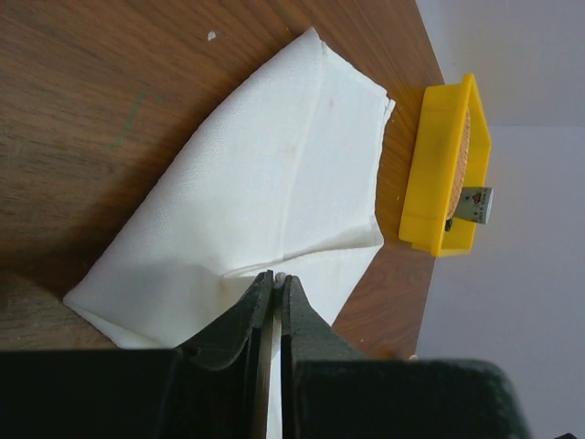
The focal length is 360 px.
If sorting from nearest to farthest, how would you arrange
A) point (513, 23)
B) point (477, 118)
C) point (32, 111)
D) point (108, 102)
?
1. point (32, 111)
2. point (108, 102)
3. point (513, 23)
4. point (477, 118)

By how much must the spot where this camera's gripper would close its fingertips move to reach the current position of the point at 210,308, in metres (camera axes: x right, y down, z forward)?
(-0.041, 0.024, 0.052)

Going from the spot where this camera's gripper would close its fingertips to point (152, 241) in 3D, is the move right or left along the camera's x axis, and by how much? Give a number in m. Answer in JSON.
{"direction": "left", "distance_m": 0.057}

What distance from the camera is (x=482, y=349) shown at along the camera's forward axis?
76.0cm

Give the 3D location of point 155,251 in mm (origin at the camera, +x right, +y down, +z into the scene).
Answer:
(-65, 13, 161)

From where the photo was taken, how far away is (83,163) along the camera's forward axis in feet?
0.466

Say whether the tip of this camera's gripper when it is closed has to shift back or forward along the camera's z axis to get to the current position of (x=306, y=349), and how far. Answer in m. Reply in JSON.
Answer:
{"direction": "back", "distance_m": 0.074}

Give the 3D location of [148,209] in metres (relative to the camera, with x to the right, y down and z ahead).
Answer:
(-0.067, -0.006, 0.158)

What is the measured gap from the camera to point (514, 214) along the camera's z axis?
2.504 ft

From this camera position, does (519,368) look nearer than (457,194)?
No

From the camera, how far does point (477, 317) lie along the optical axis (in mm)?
773

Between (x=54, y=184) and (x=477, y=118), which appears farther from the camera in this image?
(x=477, y=118)

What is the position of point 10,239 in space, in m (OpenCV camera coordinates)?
(-0.103, 0.006, 0.126)

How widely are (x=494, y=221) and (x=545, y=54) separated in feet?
1.208

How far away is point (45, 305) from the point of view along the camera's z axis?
13.9cm

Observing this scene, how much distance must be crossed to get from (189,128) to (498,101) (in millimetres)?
698

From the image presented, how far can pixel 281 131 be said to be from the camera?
222 millimetres

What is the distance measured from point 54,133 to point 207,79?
0.081m

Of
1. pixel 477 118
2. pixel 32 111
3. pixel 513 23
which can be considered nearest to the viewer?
pixel 32 111

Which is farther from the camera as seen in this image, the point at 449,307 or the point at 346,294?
the point at 449,307

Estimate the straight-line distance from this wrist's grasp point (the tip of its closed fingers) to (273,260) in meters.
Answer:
0.109

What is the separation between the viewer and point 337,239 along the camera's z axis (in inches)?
13.26

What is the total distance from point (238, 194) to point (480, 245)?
0.734m

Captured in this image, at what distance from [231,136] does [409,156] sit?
359 millimetres

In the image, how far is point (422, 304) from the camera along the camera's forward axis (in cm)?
74.0

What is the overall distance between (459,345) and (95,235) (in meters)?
0.818

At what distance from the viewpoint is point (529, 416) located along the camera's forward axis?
70.4cm
